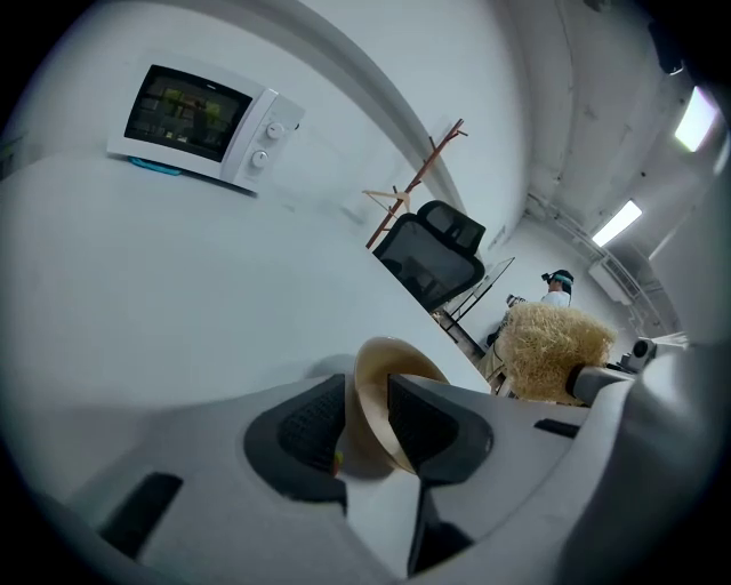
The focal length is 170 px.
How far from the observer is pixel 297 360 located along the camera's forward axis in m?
0.14

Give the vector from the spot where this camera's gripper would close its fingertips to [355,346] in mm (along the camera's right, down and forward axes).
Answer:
(-20, 14, 95)

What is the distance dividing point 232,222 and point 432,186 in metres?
1.58

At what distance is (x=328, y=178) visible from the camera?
2.915ft

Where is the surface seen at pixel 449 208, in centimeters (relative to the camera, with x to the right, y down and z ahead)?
(42.2, -41.9, 77.0)

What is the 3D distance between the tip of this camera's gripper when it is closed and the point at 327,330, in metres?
0.10

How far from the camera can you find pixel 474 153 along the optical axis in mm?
1095

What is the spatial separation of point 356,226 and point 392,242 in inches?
18.42

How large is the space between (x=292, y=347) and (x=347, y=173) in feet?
3.58

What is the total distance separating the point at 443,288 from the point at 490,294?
360.4cm

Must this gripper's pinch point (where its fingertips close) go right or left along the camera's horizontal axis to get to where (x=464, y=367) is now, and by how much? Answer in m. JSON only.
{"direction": "right", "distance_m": 0.217}

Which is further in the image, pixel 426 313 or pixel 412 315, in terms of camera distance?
pixel 426 313

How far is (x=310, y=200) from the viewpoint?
3.033 ft

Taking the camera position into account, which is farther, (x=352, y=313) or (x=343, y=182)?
(x=343, y=182)

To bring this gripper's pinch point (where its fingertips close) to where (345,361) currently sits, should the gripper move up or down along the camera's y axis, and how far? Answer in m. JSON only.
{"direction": "down", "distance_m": 0.022}

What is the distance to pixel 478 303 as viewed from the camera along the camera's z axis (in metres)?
3.51

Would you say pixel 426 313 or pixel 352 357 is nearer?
pixel 352 357

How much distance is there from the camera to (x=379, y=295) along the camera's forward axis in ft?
1.21

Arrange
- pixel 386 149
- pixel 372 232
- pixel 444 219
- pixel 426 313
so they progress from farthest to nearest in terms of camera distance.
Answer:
1. pixel 372 232
2. pixel 386 149
3. pixel 444 219
4. pixel 426 313

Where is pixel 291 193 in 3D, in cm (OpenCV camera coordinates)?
(-40.7, -54.2, 83.7)

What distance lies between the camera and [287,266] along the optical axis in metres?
0.24

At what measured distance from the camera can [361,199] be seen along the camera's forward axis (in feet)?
3.62

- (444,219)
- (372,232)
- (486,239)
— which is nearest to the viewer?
(444,219)

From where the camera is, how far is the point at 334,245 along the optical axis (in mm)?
449

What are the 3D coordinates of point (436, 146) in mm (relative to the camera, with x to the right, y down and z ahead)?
(475, -967, 902)

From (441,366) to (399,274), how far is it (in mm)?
590

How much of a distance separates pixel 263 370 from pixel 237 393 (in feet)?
0.09
